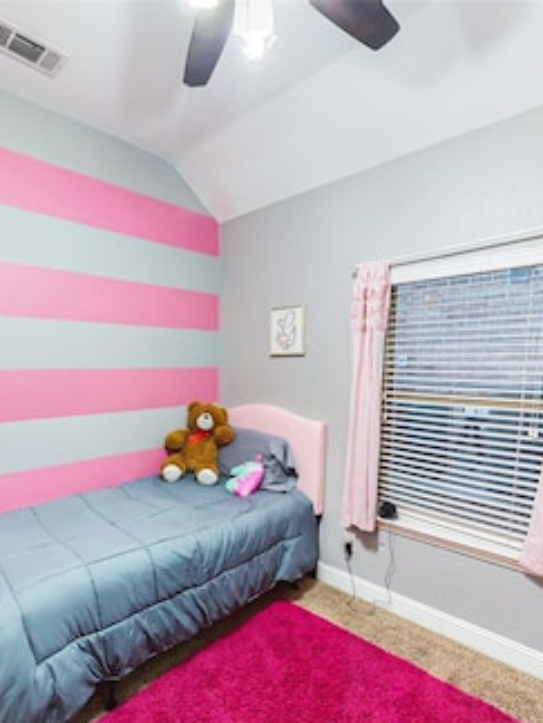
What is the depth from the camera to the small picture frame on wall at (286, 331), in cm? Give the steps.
Edges: (286, 305), (286, 357)
True size parallel to the image plane ≈ 33.8 cm
Size in the image = 357 - 305 = 52 px
Focal length ≈ 430 px
Depth = focal length × true size / size in the image = 430 × 33.8 / 52 = 279.5 cm
